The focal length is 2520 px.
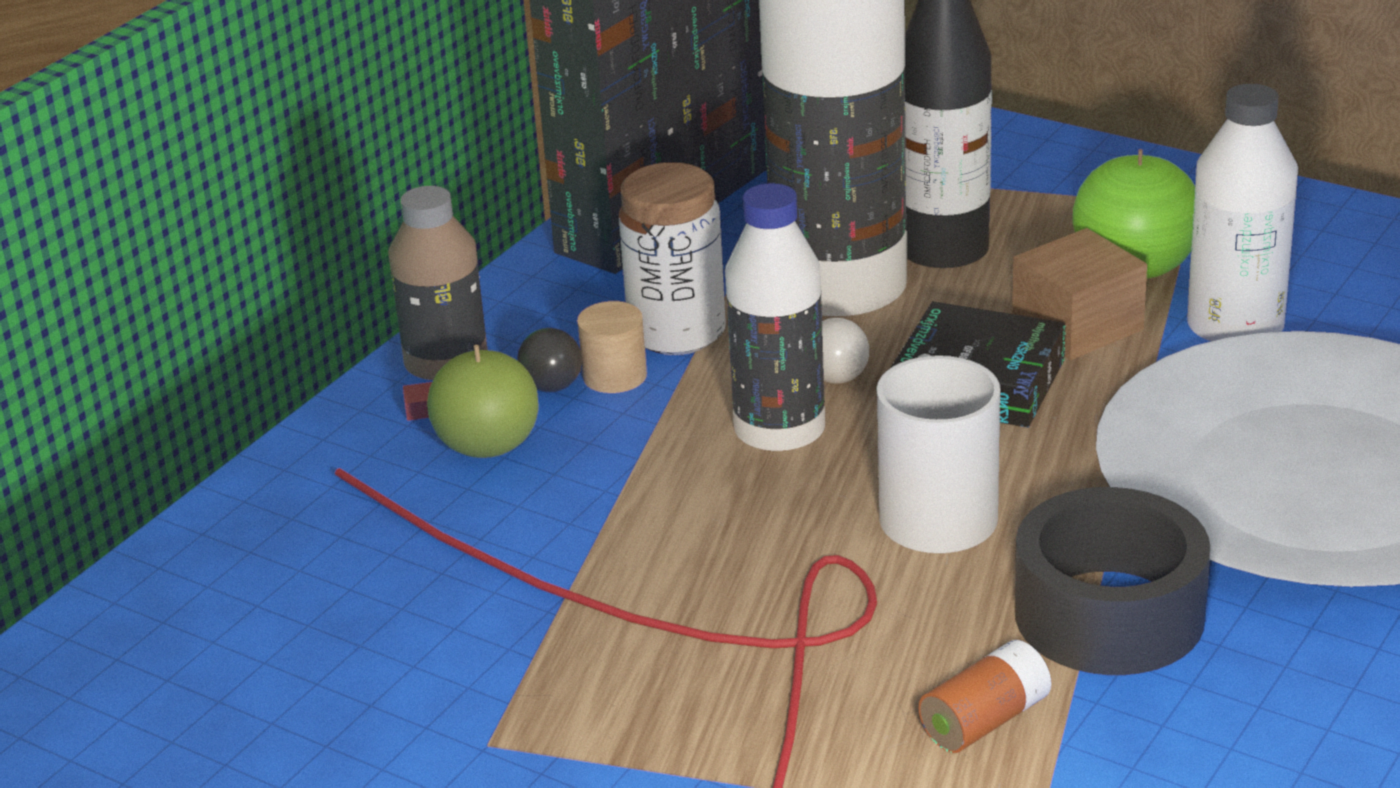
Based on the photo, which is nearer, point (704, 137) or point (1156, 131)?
point (704, 137)

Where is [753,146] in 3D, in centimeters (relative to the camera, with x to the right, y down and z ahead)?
(3.7, -17.2, 175.3)

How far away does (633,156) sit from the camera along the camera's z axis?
1.642 metres

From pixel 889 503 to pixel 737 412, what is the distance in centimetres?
13.5

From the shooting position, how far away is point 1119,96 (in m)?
1.885

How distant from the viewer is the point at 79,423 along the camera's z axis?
1.733 m

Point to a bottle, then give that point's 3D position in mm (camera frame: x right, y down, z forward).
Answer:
(435, 284), at (-161, -66, 1531)

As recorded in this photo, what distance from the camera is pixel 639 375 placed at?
5.081 ft

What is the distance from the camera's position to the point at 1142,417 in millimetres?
1466

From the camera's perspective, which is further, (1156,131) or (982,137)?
(1156,131)

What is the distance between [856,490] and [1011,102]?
58.9cm

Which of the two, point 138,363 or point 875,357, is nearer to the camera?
point 875,357

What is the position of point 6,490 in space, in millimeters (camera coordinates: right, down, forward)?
(-465, 65, 1689)

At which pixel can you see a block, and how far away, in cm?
(1082, 290), 152.5 cm

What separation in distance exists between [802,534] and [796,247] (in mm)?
162

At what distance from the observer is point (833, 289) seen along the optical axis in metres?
1.595

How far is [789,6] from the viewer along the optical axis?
1.498 meters

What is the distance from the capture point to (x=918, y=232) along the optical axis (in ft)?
5.384

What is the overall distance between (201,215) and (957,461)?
26.44 inches
